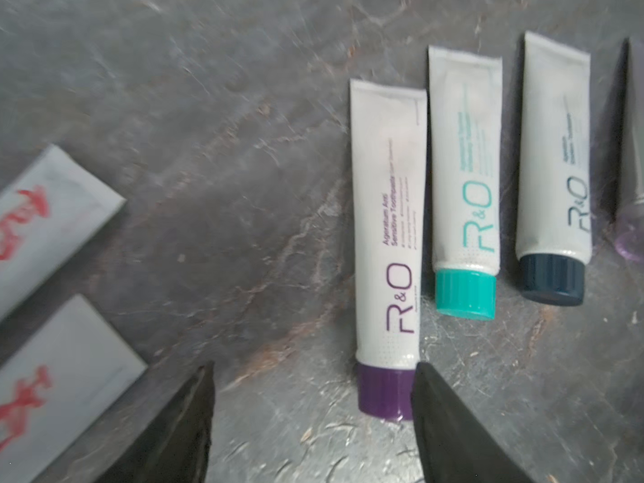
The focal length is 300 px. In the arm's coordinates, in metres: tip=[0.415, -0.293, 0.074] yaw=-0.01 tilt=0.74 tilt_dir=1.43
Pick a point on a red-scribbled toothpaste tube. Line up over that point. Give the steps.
Red-scribbled toothpaste tube: at (10, 248)
Going straight down, the gripper lands at: (295, 359)
Offset right in the image ≈ -0.133 m
Offset up in the image ≈ 0.050 m
Image right, in the arm's axes = (cos(yaw), sin(yaw)) = (cos(-0.01), sin(-0.01)) = (1.000, -0.010)
Image up, in the arm's axes = (-sin(yaw), cos(yaw)) = (0.010, 1.000)
Move = offset right · image right + offset up · image up = -0.133 · (1.000, -0.010) + 0.050 · (0.010, 1.000) = (-0.133, 0.051) m
Goal = tip + move = (0.415, -0.293) + (-0.133, 0.051) = (0.282, -0.242) m
Distance to move = √((-0.133)² + 0.051²) = 0.142 m
Lined up to begin with (within 0.02 m)? 0.142 ≥ 0.02, so no
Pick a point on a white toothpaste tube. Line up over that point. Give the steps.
White toothpaste tube: at (389, 110)
Going straight down, the gripper lands at: (295, 359)
Offset right in the image ≈ 0.055 m
Offset up in the image ≈ 0.128 m
Image right, in the arm's axes = (cos(yaw), sin(yaw)) = (cos(-0.01), sin(-0.01)) = (1.000, -0.010)
Image up, in the arm's axes = (-sin(yaw), cos(yaw)) = (0.010, 1.000)
Move = offset right · image right + offset up · image up = 0.055 · (1.000, -0.010) + 0.128 · (0.010, 1.000) = (0.056, 0.127) m
Goal = tip + move = (0.415, -0.293) + (0.056, 0.127) = (0.471, -0.166) m
Distance to move = √(0.056² + 0.127²) = 0.139 m
Lined up to begin with (within 0.02 m)? 0.139 ≥ 0.02, so no
